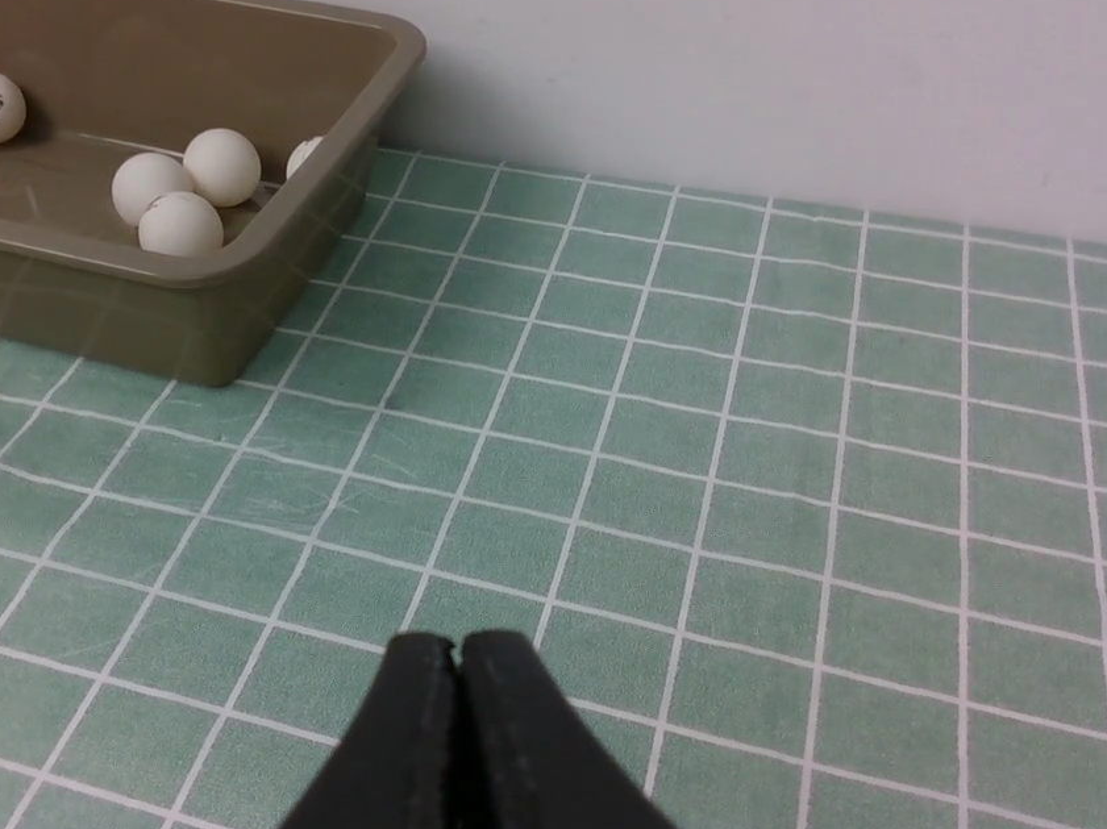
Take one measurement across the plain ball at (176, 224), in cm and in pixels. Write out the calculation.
Physical size ≈ 3.9 cm
Endpoints: (138, 224), (221, 224)
Size in pixels = 221 - 138 = 83 px
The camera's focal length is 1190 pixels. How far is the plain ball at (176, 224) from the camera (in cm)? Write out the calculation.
Distance from the camera = focal length × physical size / size in pixels = 1190 × 3.9 / 83 = 55.9 cm
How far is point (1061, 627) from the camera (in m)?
0.43
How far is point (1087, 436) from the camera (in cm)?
49.9
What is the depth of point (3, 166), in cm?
68.1
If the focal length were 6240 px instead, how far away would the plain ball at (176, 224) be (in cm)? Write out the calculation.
Distance from the camera = focal length × physical size / size in pixels = 6240 × 3.9 / 83 = 293.2 cm
